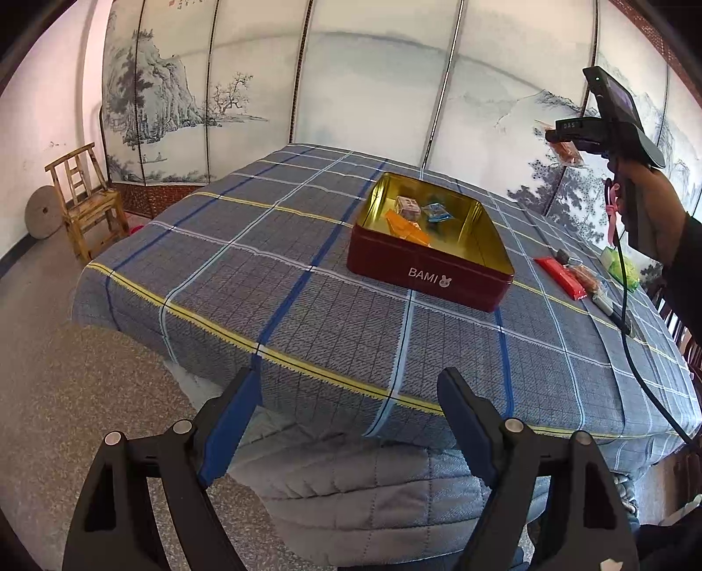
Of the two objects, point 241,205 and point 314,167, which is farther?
point 314,167

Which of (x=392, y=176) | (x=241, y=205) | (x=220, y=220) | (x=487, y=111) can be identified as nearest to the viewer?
(x=220, y=220)

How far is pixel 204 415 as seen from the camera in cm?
7.3

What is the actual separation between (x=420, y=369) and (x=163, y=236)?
33.2 centimetres

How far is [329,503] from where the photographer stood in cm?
23.4

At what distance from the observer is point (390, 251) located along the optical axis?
25.4cm

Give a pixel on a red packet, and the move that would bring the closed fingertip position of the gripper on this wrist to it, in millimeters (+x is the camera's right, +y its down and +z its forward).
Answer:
[562, 277], offset (362, -71, 224)

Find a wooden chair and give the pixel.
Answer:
(86,202)

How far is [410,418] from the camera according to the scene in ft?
0.63

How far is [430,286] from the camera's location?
0.27 m

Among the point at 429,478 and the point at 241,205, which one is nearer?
the point at 429,478

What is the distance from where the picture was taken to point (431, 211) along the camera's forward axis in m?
0.40

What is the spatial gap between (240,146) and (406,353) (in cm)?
115.4

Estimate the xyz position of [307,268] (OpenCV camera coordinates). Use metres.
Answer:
(-0.043, -0.031, 0.274)

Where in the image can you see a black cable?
[628, 354]

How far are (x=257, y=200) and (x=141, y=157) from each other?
141.1 centimetres

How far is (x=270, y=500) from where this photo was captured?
36.5 cm

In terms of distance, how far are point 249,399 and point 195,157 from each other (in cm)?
141.7

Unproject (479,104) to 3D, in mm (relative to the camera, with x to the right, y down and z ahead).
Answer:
(422, -631, 635)

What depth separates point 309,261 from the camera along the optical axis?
282 millimetres
